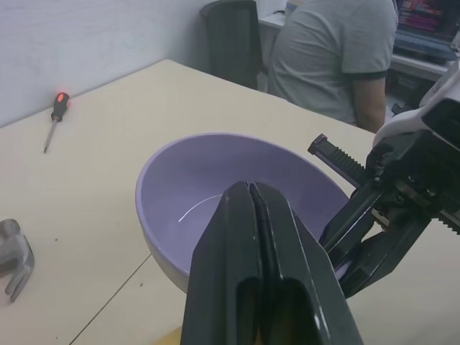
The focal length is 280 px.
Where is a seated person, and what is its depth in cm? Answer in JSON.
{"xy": [330, 51], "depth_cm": 80.8}
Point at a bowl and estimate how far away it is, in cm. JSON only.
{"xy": [200, 180], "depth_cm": 22.3}
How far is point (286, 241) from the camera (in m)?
0.064
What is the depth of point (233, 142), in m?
0.230
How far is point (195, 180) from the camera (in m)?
0.221
